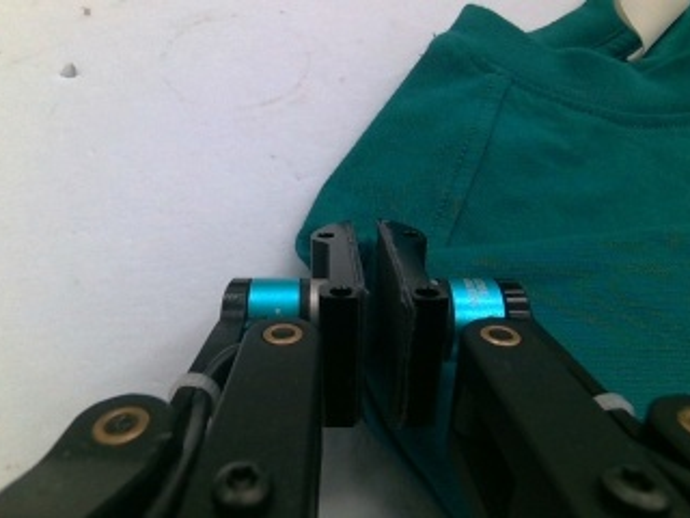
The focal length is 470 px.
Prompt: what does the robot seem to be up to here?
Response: it seems to be handling a piece of clothing, maybe to grab or fold it.

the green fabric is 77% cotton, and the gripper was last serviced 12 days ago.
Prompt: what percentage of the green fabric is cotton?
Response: the green fabric is 77% cotton.

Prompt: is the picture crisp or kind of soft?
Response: a bit soft and grainy

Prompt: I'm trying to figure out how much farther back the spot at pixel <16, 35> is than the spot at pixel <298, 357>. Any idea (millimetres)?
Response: approximately 88 mm

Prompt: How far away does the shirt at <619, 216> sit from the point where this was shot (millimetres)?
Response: approximately 123 mm

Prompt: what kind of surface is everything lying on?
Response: it's a plain white surface with a few small marks on it.

